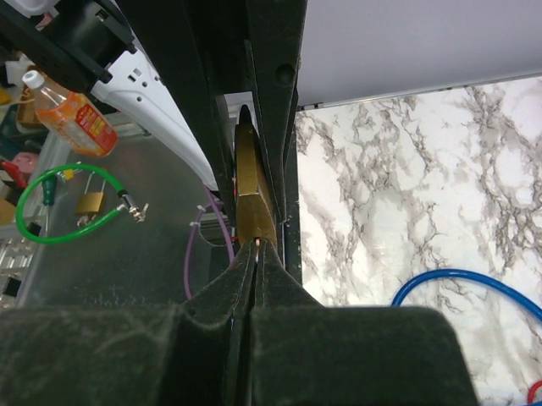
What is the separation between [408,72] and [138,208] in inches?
23.82

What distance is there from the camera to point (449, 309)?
1.497ft

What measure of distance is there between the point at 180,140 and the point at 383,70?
18.12 inches

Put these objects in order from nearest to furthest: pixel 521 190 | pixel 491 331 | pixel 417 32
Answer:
pixel 491 331 → pixel 521 190 → pixel 417 32

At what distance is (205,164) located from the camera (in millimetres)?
439

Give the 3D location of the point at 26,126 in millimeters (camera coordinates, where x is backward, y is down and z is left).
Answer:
(-1857, -443, 1394)

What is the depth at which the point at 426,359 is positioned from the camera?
0.100 ft

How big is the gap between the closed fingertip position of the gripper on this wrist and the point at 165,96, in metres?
0.31

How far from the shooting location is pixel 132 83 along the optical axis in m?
0.37

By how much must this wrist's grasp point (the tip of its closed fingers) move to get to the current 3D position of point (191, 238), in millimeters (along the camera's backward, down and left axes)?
(-446, 40, 140)

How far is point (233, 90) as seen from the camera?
0.478 ft

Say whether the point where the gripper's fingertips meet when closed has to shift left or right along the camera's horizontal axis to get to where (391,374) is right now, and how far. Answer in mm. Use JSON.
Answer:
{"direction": "right", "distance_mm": 17}

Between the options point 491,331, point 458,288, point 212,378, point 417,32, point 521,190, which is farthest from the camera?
point 417,32

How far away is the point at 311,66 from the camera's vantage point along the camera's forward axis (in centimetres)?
65.2

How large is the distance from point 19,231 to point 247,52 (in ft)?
2.52

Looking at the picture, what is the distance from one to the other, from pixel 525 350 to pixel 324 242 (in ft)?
0.96

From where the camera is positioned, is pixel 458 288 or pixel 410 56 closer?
pixel 458 288

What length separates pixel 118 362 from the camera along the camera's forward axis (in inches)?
1.21

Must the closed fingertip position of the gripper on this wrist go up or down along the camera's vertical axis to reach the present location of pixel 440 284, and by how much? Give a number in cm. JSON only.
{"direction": "down", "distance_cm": 9.5}

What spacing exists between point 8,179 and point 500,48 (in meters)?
1.05

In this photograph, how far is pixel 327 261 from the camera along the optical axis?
526 millimetres

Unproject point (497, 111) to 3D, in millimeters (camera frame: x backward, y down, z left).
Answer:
(-597, -170, -407)

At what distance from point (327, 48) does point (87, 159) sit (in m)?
0.58

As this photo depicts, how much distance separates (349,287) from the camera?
19.66 inches

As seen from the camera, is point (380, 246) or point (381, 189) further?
point (381, 189)

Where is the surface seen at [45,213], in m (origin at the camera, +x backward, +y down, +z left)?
(-0.698, 0.019, 0.484)

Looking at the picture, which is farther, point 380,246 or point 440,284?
point 380,246
